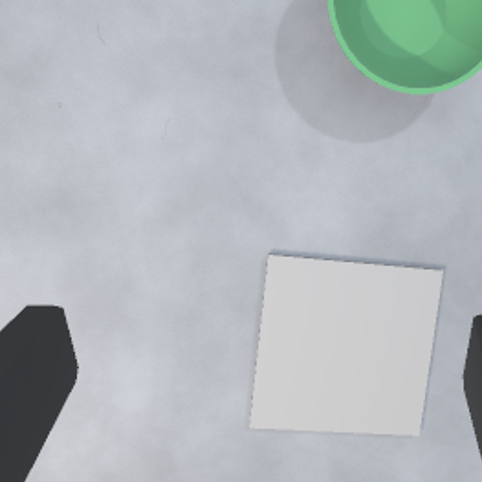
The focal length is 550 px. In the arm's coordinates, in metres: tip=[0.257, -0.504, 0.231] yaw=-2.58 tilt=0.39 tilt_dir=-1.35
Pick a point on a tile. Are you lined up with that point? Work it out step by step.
Tile: pixel (343, 345)
Where the gripper would land: (257, 203)
Error right in the picture ≈ 0.052 m
Error up in the picture ≈ -0.085 m
Picture right, in the arm's axes = (cos(yaw), sin(yaw)) = (cos(-2.58), sin(-2.58)) = (-0.846, -0.533)
Picture up, in the arm's axes = (-sin(yaw), cos(yaw)) = (0.533, -0.846)
Move = error right · picture right + error up · picture up = 0.052 · (-0.846, -0.533) + (-0.085) · (0.533, -0.846) = (-0.089, 0.044) m
Goal = tip + move = (0.257, -0.504) + (-0.089, 0.044) = (0.168, -0.460) m
Length of the move = √((-0.089)² + 0.044²) = 0.099 m
Lined up (within 0.02 m)? 0.099 ≥ 0.02, so no
